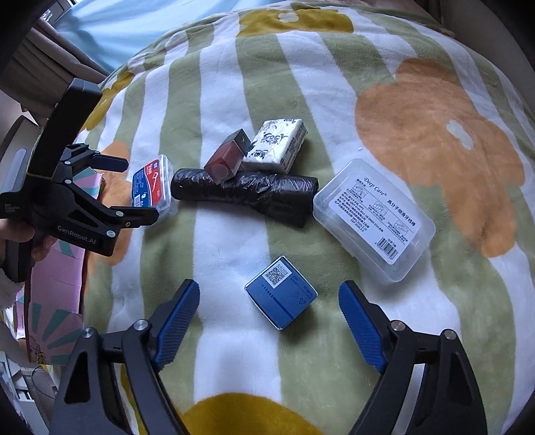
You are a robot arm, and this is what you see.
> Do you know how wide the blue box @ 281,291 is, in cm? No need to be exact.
Around 4 centimeters
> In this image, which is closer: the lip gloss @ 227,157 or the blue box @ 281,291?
The blue box
